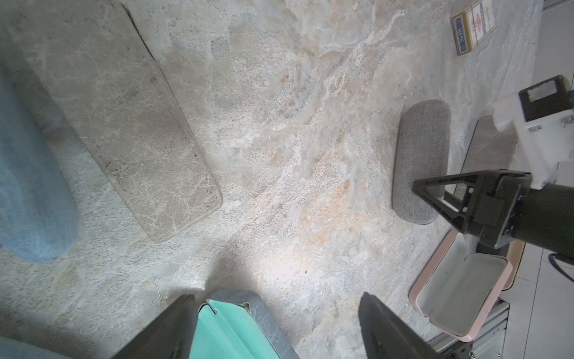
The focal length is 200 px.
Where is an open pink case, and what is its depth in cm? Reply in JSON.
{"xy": [459, 295], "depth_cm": 35.8}
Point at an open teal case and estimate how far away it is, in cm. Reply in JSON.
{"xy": [229, 332], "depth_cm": 21.9}
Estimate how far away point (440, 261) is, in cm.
37.9
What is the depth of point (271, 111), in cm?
21.9
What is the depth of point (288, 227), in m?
0.245
